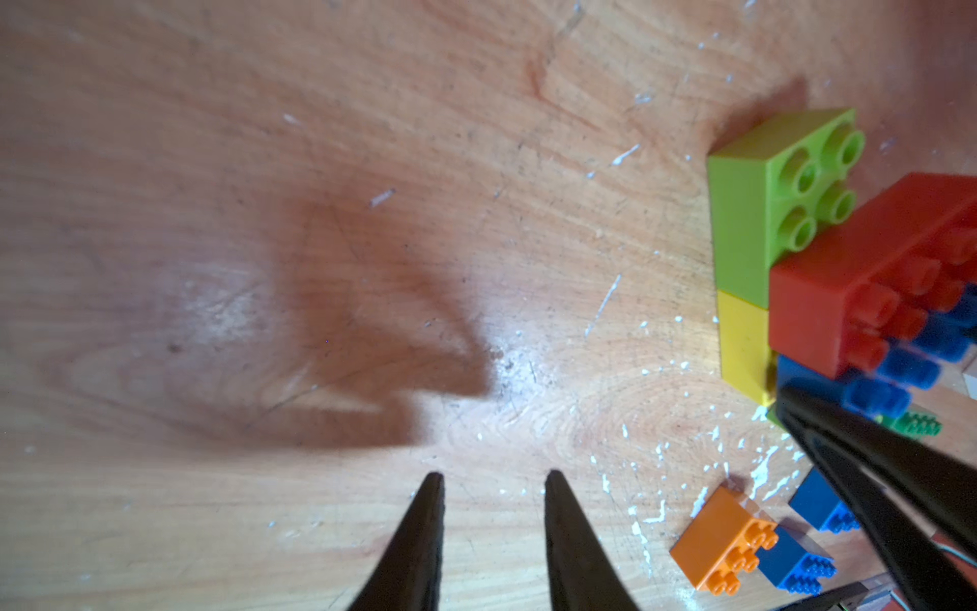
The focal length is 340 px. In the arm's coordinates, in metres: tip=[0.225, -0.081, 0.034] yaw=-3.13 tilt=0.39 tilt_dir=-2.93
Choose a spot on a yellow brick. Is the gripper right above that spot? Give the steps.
Yellow brick: pixel (748, 357)
Where the gripper would land: (469, 436)
Gap right in the picture ≈ 0.111 m
Gap up in the picture ≈ 0.010 m
Picture right, in the arm's axes = (cos(yaw), sin(yaw)) = (cos(-3.13), sin(-3.13)) = (-1.000, -0.012)
Picture up, in the arm's axes = (-sin(yaw), cos(yaw)) = (0.012, -1.000)
Move = gap right * picture right + gap up * picture up = 0.111 * (-1.000, -0.012) + 0.010 * (0.012, -1.000) = (-0.111, -0.011) m
Target = tip + move = (0.225, -0.081) + (-0.111, -0.011) = (0.114, -0.092) m
Length of the move = sqrt((-0.111)^2 + (-0.011)^2) = 0.112 m
Lined up (within 0.02 m)? 0.112 >= 0.02, so no
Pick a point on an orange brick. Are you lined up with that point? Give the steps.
Orange brick: pixel (730, 529)
Where the gripper would land: (469, 436)
Gap right in the picture ≈ 0.134 m
Gap up in the picture ≈ -0.092 m
Picture right, in the arm's axes = (cos(yaw), sin(yaw)) = (cos(-3.13), sin(-3.13)) = (-1.000, -0.012)
Picture up, in the arm's axes = (-sin(yaw), cos(yaw)) = (0.012, -1.000)
Move = gap right * picture right + gap up * picture up = 0.134 * (-1.000, -0.012) + (-0.092) * (0.012, -1.000) = (-0.135, 0.090) m
Target = tip + move = (0.225, -0.081) + (-0.135, 0.090) = (0.090, 0.009) m
Length of the move = sqrt((-0.135)^2 + 0.090^2) = 0.162 m
Lined up (within 0.02 m)? 0.162 >= 0.02, so no
